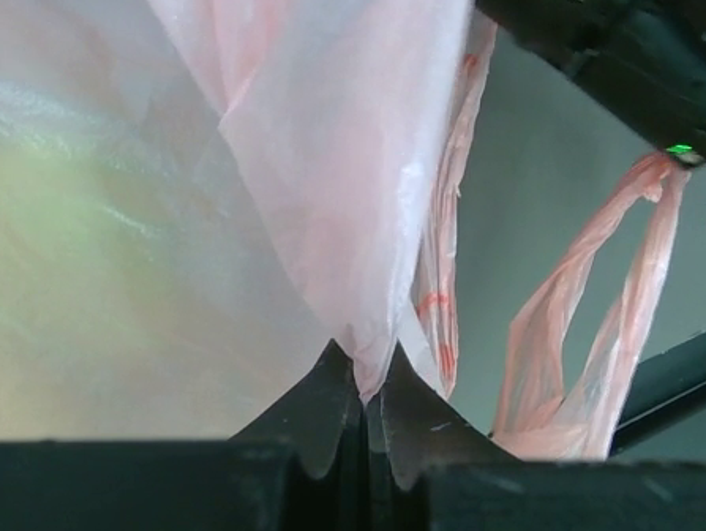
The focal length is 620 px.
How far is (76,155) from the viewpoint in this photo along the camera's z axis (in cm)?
22.8

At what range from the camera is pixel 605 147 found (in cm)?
31.5

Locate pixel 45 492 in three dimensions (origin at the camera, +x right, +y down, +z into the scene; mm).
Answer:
(-17, 12, 34)

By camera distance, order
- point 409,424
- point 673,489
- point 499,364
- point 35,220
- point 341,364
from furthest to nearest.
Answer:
point 499,364
point 35,220
point 341,364
point 409,424
point 673,489

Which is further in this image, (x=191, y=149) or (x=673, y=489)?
(x=191, y=149)

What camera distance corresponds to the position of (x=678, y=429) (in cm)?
34.3

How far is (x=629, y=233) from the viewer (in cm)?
31.9

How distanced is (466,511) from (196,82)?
0.230 meters

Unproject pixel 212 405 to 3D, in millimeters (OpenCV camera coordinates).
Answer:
(-57, 57, 252)

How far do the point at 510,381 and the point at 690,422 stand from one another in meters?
0.130

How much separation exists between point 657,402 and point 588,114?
6.60 inches

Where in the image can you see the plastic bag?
(324, 114)

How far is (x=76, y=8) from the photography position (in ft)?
0.735

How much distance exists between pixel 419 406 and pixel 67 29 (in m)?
0.202

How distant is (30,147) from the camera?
223 millimetres

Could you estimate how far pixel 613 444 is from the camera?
1.099ft

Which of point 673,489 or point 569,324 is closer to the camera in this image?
point 673,489

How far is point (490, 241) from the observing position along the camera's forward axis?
29.5 centimetres
